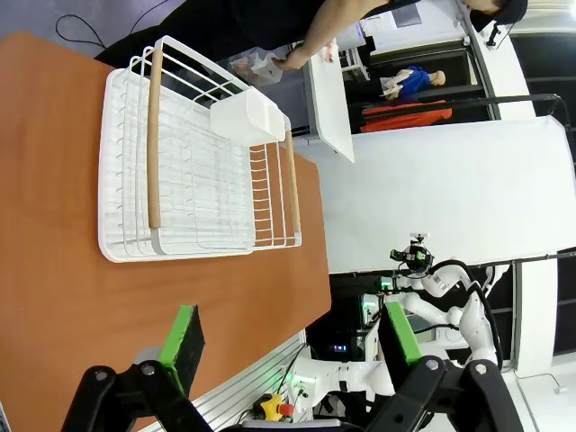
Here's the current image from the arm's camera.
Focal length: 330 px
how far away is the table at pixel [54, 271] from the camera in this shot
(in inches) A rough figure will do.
The camera is 13 inches from the table at pixel [54, 271].

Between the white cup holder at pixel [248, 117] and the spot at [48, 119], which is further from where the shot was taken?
The white cup holder at pixel [248, 117] is further away.

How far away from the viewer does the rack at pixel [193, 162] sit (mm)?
624 millimetres or so.

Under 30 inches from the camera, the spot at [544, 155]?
no

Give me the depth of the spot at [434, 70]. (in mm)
The depth is 4485 millimetres.

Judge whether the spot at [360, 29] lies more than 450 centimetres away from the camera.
no

